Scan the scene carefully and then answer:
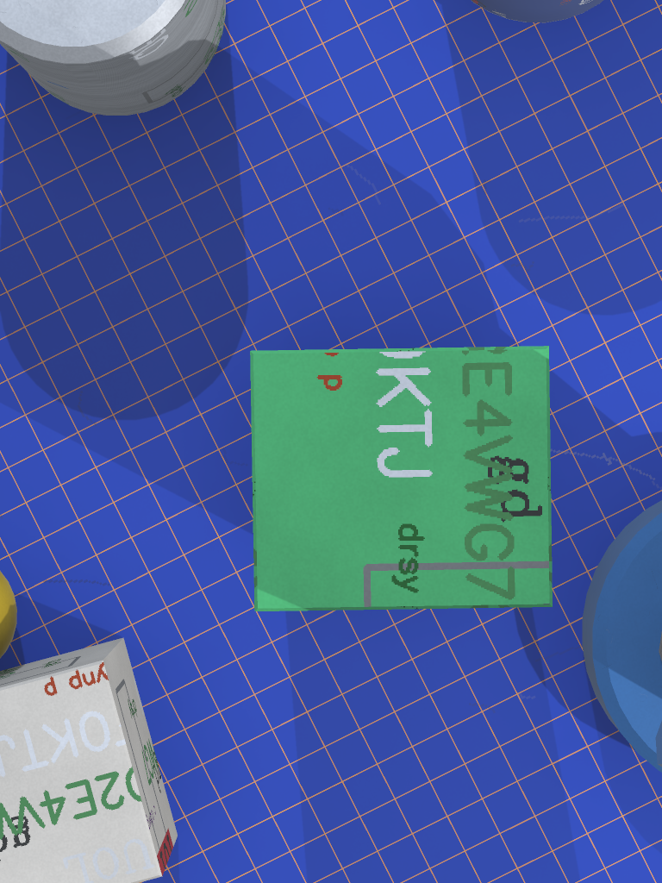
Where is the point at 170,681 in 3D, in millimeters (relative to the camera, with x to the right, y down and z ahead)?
(-55, 82, 660)

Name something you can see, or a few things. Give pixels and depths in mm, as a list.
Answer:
- box (401, 479): 464 mm

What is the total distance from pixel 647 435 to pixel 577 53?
0.132 meters

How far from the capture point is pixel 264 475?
1.523 feet

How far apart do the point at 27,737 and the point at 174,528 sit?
94mm

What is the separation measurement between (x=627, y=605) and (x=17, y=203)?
0.804ft

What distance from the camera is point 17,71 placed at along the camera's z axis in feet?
2.150

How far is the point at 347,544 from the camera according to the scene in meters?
0.464

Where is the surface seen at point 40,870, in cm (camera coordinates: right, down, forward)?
(-9.1, 13.4, 60.3)

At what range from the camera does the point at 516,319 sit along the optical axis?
0.656 m

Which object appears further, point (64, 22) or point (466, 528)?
point (64, 22)

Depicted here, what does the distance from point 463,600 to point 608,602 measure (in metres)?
0.170

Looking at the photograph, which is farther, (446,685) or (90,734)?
(446,685)

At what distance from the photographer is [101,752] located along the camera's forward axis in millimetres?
602

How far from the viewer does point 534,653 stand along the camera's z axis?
65.9cm

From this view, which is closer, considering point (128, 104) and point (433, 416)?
point (433, 416)

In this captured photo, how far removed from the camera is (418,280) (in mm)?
656

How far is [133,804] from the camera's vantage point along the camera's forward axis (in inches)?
23.71
